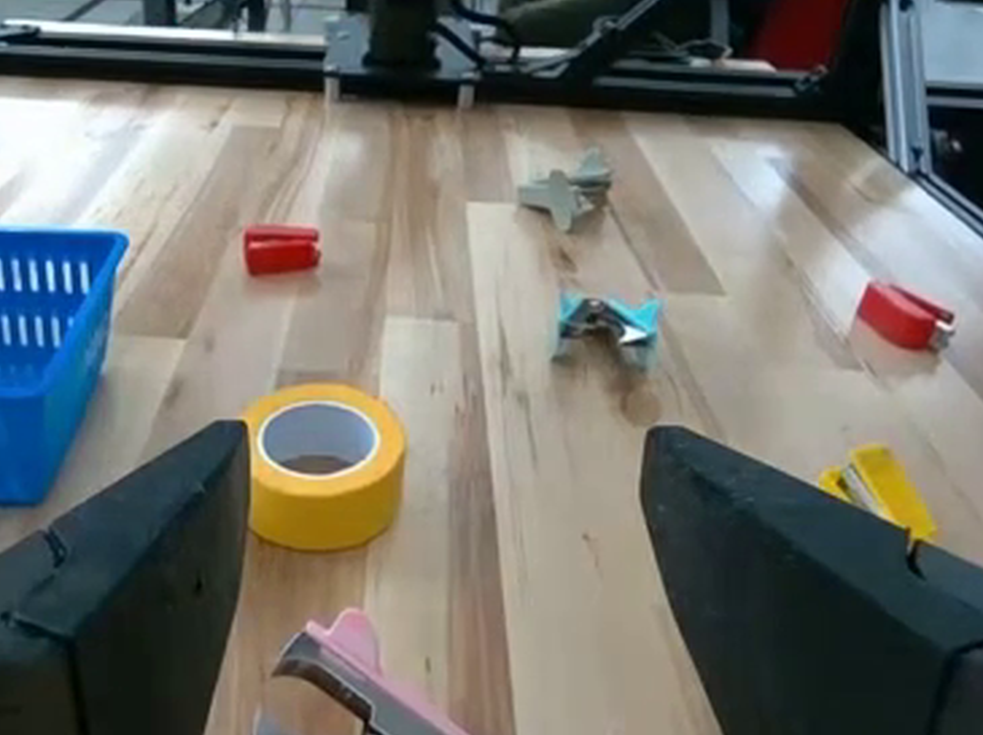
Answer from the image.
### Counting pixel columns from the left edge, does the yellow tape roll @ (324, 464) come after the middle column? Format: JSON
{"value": "no"}

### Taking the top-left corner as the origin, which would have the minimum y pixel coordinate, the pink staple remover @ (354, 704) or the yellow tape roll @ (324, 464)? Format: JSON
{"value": "the yellow tape roll"}

